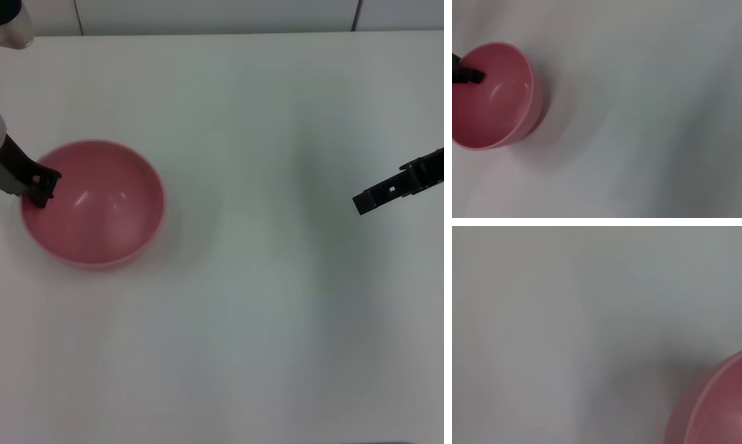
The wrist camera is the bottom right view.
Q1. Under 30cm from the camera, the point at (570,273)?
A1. yes

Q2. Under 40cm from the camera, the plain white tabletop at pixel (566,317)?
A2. yes

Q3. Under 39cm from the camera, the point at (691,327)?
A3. yes

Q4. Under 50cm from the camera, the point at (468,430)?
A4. yes

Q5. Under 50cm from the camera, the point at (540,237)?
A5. yes

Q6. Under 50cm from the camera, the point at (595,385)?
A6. yes

